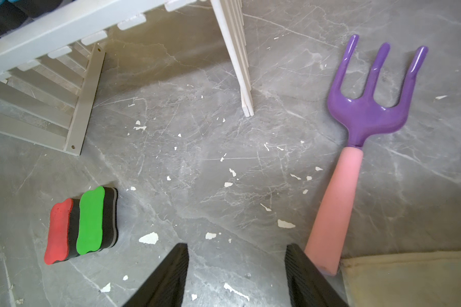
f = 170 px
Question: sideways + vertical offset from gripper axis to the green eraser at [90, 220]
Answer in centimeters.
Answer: Left 17.6 cm / down 7.3 cm.

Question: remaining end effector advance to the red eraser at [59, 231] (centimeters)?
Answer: 9.0 cm.

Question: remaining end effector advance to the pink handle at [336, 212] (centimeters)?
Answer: 4.8 cm.

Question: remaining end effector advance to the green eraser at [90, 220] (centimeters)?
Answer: 9.0 cm.

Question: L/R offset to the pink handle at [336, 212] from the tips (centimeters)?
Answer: Right 8.6 cm.

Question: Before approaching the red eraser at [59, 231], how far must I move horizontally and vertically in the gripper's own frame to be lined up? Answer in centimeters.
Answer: Left 22.0 cm / down 9.0 cm.

